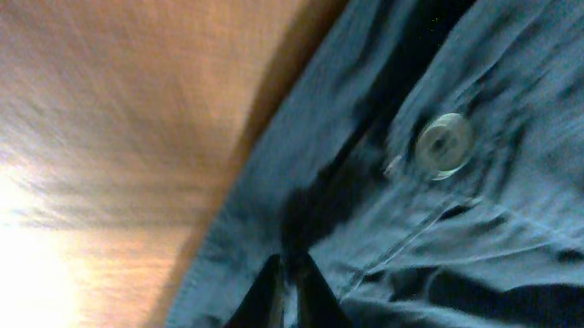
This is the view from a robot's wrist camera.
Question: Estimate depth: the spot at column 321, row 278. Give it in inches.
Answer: Close to 2.9 in.

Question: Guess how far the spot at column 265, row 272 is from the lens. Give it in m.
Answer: That's 0.079 m.

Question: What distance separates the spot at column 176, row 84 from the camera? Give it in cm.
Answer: Its depth is about 7.2 cm.

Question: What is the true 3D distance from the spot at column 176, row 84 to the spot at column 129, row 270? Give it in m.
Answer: It's about 0.061 m.

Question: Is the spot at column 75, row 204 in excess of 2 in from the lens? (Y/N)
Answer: Y

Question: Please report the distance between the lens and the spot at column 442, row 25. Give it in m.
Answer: Looks like 0.082 m.

